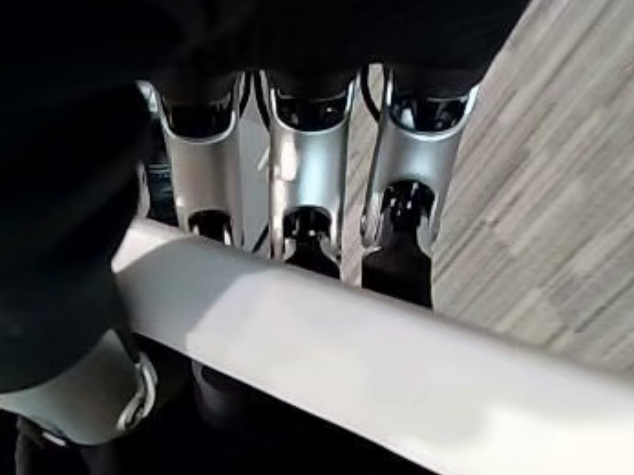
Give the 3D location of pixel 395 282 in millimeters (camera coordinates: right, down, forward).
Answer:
(17, 10, 129)

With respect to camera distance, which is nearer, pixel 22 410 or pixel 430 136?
pixel 22 410

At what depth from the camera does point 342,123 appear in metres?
0.119

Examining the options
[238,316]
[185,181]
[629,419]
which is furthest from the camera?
[185,181]

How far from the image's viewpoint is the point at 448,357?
0.086m

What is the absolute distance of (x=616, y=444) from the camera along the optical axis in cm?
7.4

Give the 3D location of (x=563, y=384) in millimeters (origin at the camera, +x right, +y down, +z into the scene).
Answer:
(33, 20, 79)

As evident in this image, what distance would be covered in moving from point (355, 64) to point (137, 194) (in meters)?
0.038

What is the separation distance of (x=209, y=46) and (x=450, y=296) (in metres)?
0.983

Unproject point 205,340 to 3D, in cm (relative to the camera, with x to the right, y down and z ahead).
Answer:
(-1.9, 1.8, 9.6)

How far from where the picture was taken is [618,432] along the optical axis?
7.4 cm

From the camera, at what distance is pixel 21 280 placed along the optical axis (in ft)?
0.215

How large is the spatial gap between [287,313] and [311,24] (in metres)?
0.042

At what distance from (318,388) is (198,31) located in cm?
5.2

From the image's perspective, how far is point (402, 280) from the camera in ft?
0.423

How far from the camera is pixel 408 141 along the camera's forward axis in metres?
0.128

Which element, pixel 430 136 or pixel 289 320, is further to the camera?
pixel 430 136

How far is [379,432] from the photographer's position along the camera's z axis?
8.4 cm

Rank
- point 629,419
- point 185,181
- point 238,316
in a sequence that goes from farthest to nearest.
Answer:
point 185,181 > point 238,316 > point 629,419

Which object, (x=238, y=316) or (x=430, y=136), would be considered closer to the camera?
(x=238, y=316)

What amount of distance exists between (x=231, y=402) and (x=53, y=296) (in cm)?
4.3

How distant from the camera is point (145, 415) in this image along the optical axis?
0.337ft
